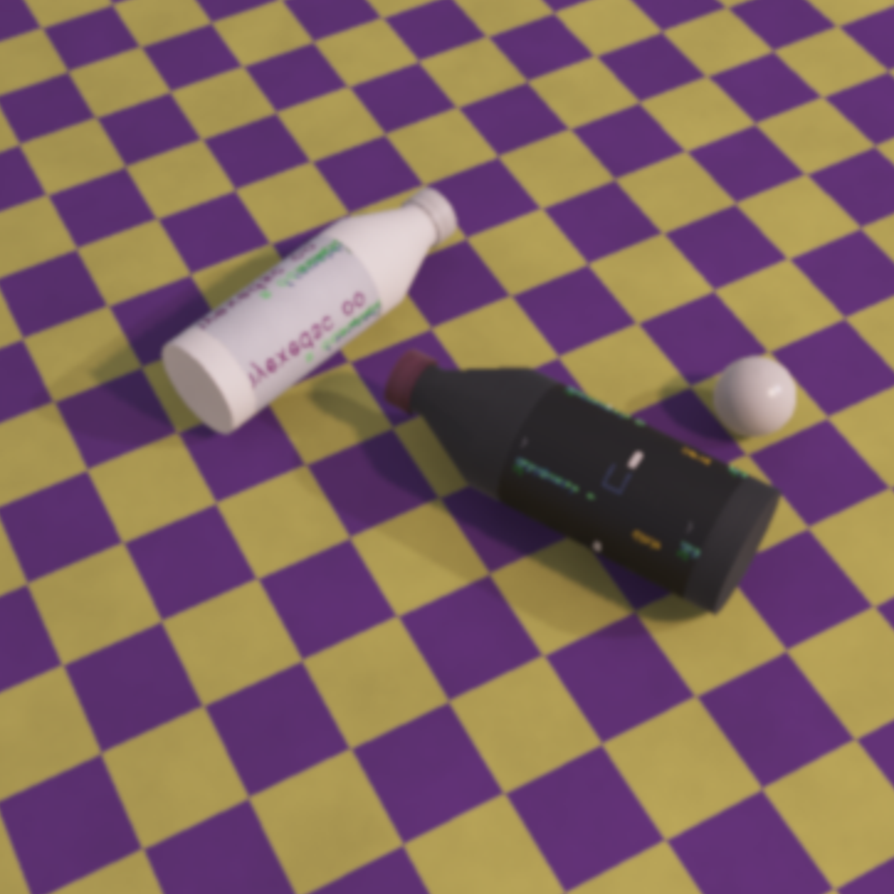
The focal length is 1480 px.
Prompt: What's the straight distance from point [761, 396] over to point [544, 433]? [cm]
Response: 12.0

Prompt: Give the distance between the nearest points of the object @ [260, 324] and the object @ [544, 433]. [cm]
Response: 4.0

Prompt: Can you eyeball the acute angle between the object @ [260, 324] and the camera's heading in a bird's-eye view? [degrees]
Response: 42

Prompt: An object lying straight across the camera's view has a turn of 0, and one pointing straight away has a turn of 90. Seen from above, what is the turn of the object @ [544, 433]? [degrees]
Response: 33

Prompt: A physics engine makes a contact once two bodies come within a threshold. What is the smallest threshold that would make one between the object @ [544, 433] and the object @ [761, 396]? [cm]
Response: 4.2

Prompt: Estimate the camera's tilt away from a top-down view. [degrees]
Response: 36

